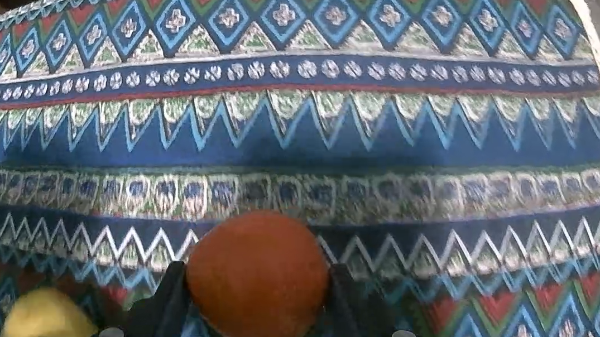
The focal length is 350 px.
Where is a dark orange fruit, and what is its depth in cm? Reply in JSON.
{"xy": [259, 272], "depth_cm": 9.9}
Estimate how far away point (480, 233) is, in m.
0.157
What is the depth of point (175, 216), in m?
0.191
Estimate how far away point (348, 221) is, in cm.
17.6
